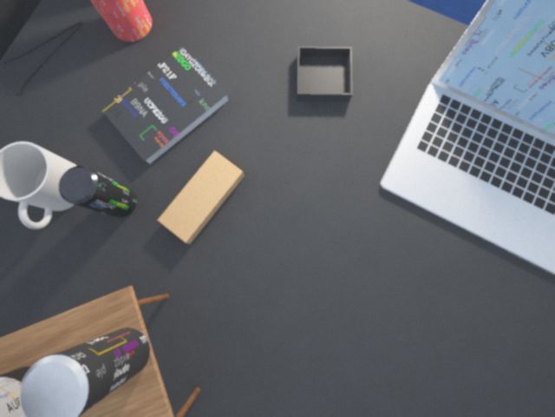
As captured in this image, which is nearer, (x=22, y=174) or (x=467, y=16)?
(x=22, y=174)

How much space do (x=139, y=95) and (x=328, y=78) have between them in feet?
1.09

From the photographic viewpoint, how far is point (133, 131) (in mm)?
589

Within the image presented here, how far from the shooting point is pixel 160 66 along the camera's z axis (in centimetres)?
60.9

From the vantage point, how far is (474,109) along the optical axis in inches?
23.53

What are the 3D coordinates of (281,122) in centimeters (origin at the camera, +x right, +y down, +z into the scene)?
(0.7, -15.1, 61.3)

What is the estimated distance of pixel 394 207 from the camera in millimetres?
584

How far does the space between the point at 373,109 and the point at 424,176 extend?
148mm

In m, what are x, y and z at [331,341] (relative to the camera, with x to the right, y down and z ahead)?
(0.086, 0.211, 0.549)

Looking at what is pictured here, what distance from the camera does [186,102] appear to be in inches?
23.47

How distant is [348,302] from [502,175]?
334mm

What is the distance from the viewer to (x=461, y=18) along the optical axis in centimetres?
136.9

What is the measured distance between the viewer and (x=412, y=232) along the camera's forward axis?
57.7 centimetres

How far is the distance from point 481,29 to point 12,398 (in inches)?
28.52

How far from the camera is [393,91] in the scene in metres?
0.62

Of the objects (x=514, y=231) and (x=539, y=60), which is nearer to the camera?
(x=539, y=60)

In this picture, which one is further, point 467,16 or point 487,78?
point 467,16
